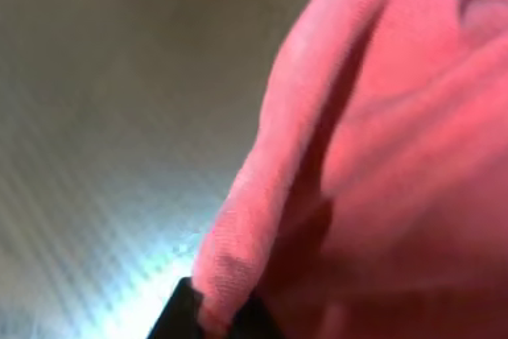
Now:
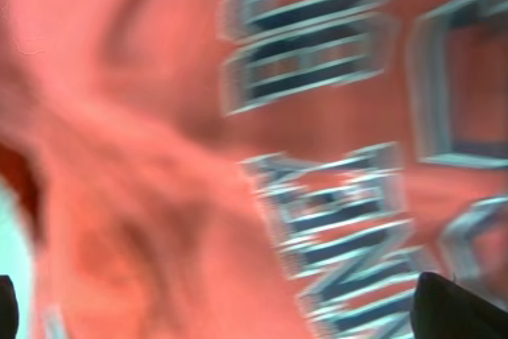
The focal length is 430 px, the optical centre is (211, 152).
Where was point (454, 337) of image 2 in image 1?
on the gripper
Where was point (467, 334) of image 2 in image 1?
on the gripper
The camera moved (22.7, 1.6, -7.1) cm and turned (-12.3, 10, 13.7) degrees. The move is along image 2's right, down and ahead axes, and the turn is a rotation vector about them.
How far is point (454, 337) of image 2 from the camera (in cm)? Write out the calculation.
Match in image 1: it moves with the camera, so can't triangulate
Depth: about 7.9 cm
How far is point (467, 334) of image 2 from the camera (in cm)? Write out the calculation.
Match in image 1: it moves with the camera, so can't triangulate
Depth: about 7.5 cm
